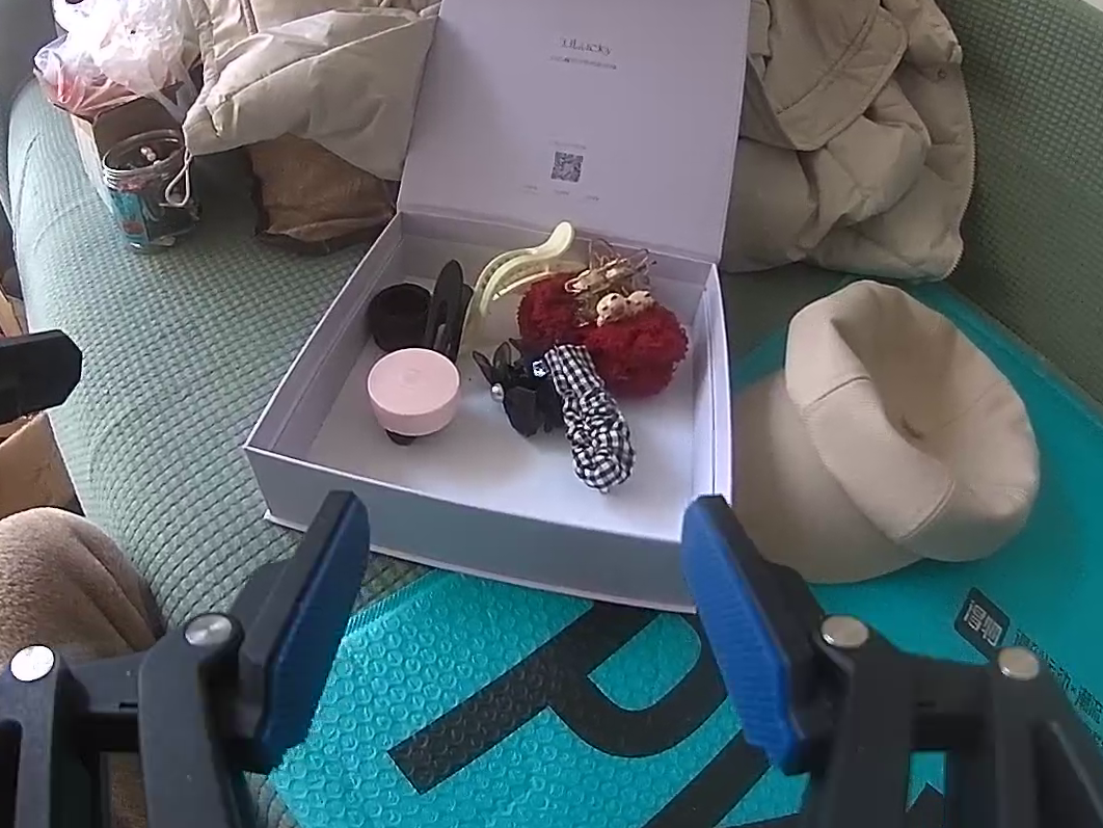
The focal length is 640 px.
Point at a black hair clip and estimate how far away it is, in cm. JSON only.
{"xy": [518, 382], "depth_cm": 36.5}
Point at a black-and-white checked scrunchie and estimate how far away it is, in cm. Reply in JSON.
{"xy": [599, 438], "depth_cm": 32.8}
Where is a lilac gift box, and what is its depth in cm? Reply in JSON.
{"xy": [588, 58], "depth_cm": 41.3}
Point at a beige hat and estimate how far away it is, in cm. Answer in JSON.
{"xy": [888, 452], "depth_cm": 27.2}
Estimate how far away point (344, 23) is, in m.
0.390
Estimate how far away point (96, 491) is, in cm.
33.0
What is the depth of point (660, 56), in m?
0.408
